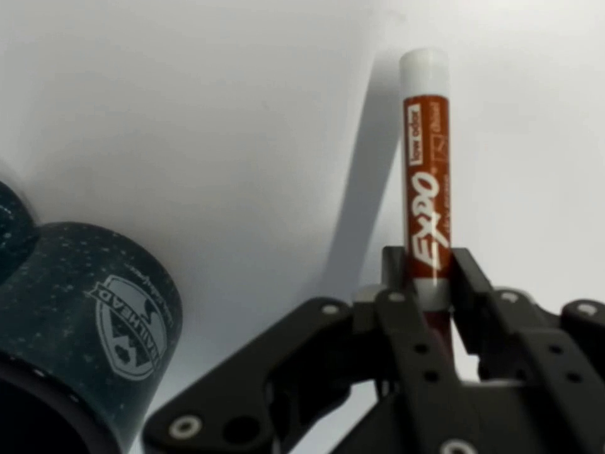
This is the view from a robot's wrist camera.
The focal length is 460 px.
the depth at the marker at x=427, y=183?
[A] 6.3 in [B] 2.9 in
A
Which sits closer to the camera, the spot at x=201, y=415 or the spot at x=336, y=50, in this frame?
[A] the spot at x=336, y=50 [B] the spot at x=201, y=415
B
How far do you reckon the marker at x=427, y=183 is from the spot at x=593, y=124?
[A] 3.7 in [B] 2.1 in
A
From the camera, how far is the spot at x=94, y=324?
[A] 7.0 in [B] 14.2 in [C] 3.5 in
A
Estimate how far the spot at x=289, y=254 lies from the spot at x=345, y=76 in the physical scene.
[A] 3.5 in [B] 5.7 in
A
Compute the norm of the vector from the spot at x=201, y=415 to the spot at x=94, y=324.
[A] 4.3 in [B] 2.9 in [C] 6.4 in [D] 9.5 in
A
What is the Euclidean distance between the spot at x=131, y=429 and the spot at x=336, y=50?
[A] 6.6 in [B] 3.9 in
A
